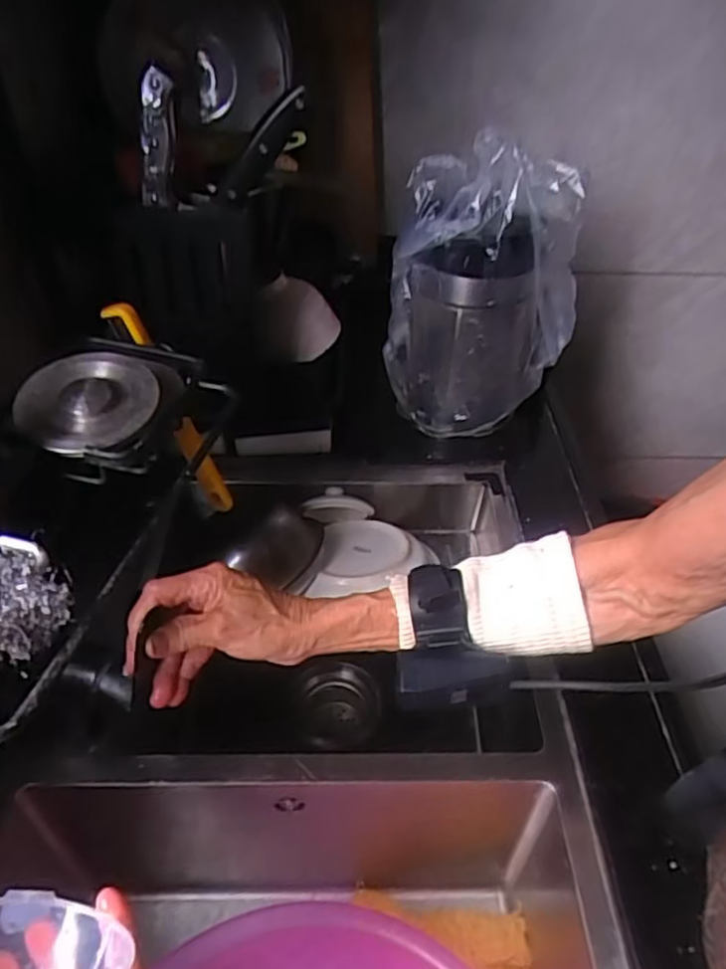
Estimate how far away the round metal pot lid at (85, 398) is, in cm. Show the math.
Opposite edges: (13, 425), (159, 382)
Actual span ≈ 9.4 cm
Span in the image = √((159 - 13)² + (425 - 382)²) = 152 px
Focal length ≈ 680 px
Distance = focal length × actual span / span in the image = 680 × 9.4 / 152 = 42.1 cm
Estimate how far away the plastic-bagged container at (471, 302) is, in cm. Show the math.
Opposite edges: (492, 130), (462, 437)
Actual span ≈ 35.3 cm
Span in the image = √((492 - 462)² + (437 - 130)²) = 308 px
Distance = focal length × actual span / span in the image = 680 × 35.3 / 308 = 77.9 cm
